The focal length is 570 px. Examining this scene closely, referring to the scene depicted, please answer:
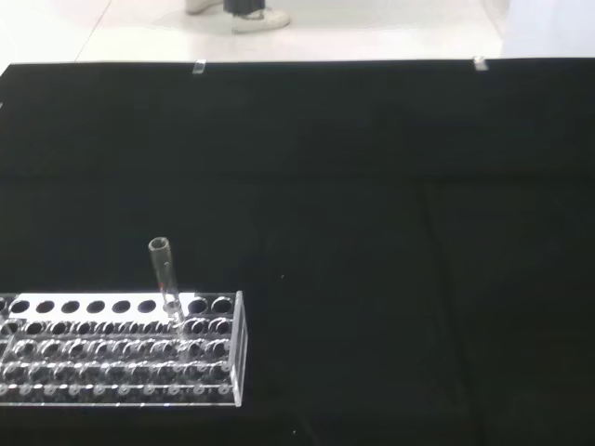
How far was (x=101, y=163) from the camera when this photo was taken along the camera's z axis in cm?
81.0

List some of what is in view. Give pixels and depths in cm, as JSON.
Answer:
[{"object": "tube", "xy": [165, 276], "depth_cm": 50.1}]

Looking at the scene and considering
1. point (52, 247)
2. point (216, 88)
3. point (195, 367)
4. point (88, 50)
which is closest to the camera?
point (195, 367)

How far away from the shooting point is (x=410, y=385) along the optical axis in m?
0.556

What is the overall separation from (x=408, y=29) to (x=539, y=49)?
98.1 cm

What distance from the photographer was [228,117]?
902mm

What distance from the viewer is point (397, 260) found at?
678mm

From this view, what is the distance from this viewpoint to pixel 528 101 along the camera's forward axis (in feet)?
3.091

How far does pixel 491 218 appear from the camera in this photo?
2.403 feet

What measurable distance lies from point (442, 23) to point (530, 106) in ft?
7.064

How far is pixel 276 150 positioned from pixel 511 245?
35.2cm

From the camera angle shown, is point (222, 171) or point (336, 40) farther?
point (336, 40)

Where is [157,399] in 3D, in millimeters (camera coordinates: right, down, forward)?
(-136, 167, 543)

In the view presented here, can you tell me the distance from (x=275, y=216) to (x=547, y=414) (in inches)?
14.92

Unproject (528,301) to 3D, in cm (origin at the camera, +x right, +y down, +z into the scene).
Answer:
(25.2, 8.6, 63.4)

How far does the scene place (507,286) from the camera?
2.130ft

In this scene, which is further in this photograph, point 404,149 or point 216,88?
point 216,88

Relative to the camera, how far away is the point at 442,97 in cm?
95.3
